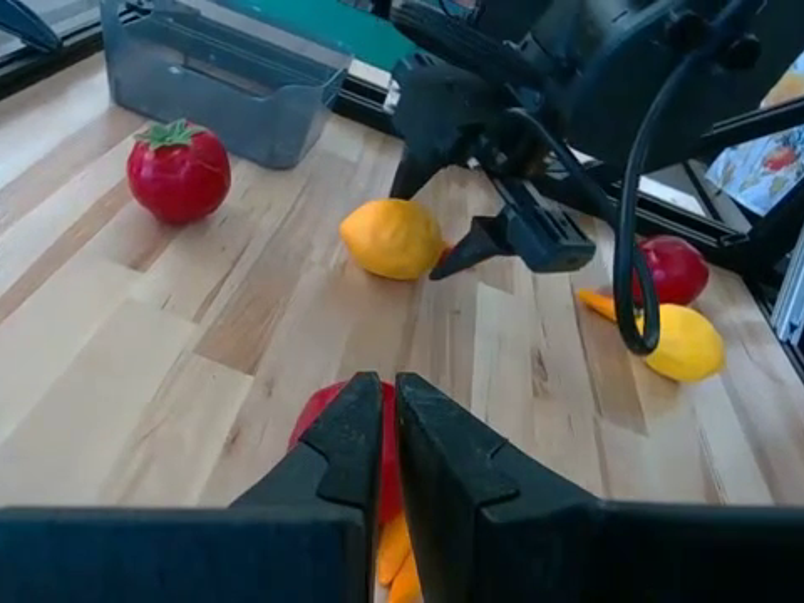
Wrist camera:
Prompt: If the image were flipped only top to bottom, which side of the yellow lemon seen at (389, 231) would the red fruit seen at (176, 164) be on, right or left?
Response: Left.

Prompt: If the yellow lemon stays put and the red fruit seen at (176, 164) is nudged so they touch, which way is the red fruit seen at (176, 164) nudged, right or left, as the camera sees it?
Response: Right.

